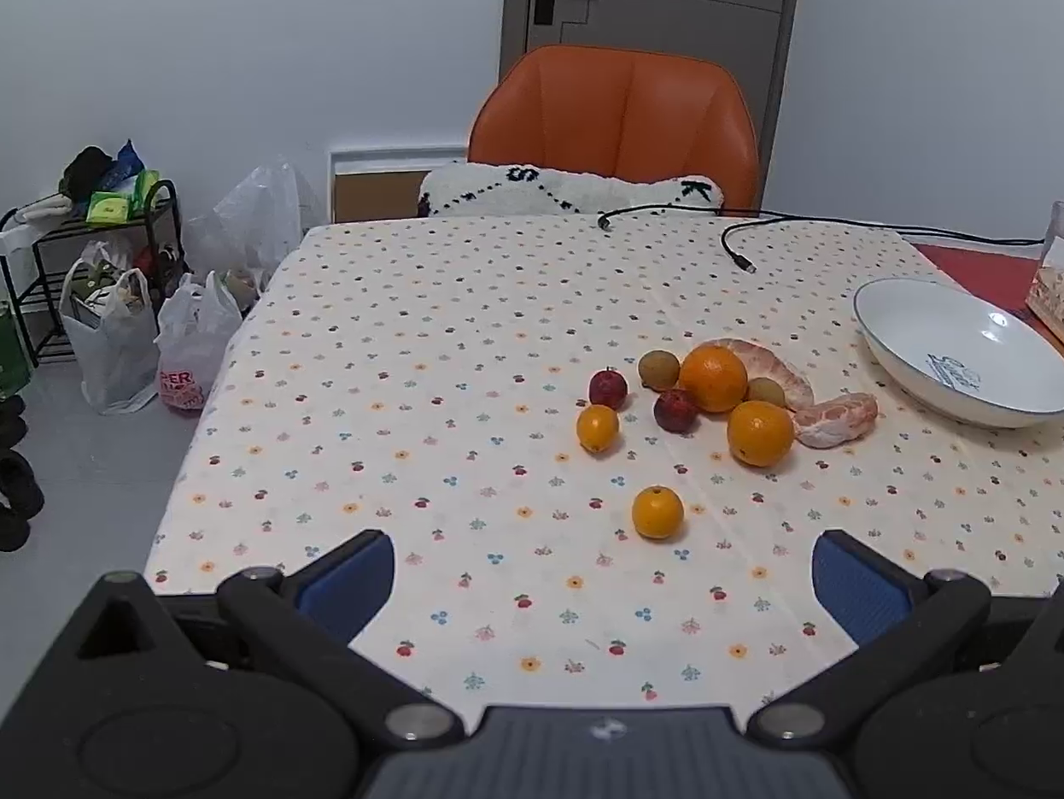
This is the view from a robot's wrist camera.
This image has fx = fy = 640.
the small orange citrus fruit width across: 1 inch
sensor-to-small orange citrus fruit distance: 12 inches
